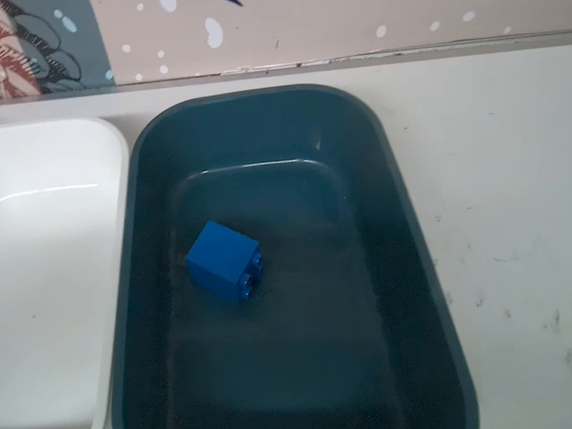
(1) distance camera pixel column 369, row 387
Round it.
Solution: approximately 10 in
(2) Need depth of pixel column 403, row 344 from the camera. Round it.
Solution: approximately 10 in
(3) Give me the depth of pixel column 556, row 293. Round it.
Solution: approximately 12 in
